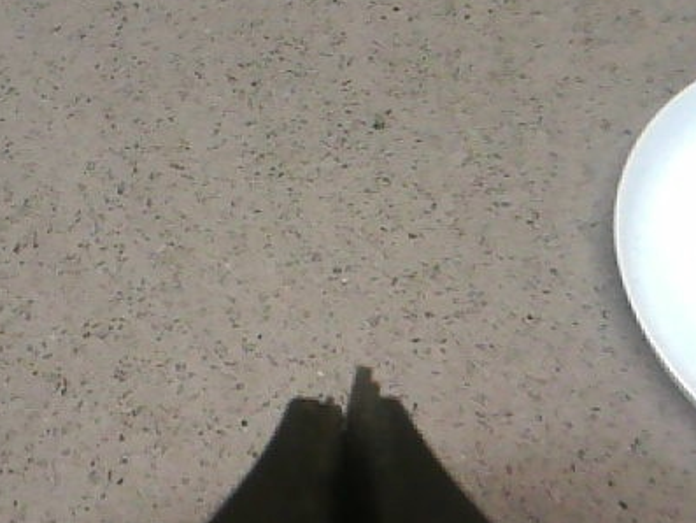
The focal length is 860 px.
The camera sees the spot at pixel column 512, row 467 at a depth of 0.27 m.
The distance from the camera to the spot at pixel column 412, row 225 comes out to 0.32 m.
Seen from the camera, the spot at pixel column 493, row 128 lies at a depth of 0.34 m.
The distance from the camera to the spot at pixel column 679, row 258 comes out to 0.30 m.
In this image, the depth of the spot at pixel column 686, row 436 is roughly 0.28 m.
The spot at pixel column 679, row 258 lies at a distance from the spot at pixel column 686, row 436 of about 0.06 m.
